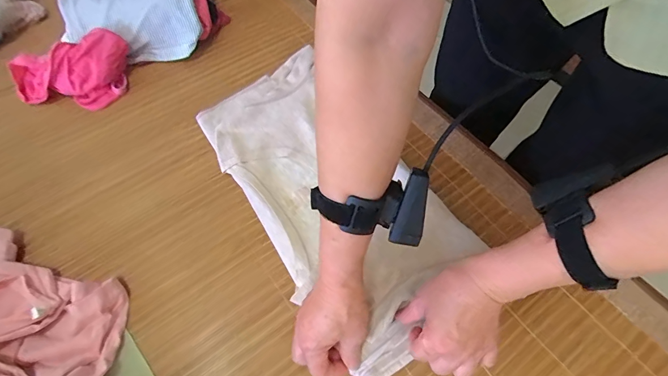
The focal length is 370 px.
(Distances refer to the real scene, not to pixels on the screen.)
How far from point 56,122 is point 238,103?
1.021 ft

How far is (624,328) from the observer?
1.398ft

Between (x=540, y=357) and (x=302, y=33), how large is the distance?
623 mm

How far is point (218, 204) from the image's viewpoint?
1.686 ft

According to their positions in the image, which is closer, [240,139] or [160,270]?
[160,270]

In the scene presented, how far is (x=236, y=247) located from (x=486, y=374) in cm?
33.3

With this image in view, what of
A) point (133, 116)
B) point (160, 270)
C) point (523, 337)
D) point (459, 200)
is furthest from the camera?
point (133, 116)

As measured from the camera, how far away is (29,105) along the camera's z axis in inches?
23.61

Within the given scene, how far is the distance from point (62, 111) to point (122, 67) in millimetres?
122

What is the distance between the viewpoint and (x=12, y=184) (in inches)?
21.07

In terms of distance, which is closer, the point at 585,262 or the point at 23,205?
the point at 585,262

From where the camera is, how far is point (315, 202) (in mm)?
343

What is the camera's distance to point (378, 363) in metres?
0.399

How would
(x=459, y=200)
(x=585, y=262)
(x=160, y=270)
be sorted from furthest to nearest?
1. (x=459, y=200)
2. (x=160, y=270)
3. (x=585, y=262)

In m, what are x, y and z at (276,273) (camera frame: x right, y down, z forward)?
(-0.073, 0.108, 0.464)

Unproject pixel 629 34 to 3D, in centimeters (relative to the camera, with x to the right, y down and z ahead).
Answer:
(29.1, -15.1, 36.8)

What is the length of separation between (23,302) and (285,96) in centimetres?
43.9

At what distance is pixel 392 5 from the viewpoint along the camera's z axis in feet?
0.760

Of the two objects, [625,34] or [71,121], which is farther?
[71,121]

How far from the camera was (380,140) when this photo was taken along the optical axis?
11.12 inches

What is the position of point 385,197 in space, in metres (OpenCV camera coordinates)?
(0.045, 0.008, 0.322)

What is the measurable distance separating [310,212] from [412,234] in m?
0.193

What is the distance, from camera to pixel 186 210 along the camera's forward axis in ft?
1.681
